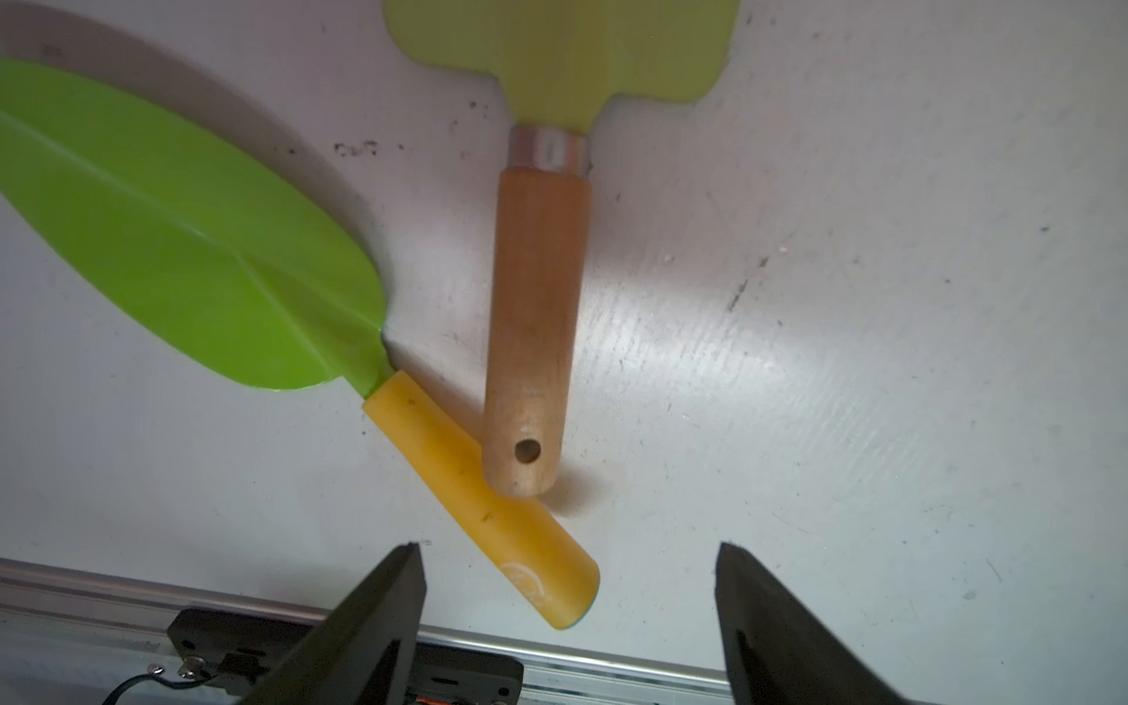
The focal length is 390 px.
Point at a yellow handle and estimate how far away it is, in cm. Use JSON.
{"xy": [550, 568], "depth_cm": 13.4}
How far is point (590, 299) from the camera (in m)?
0.122
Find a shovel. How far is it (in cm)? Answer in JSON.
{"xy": [213, 253], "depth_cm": 10.9}
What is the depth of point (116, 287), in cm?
11.2
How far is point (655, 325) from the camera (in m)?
0.125
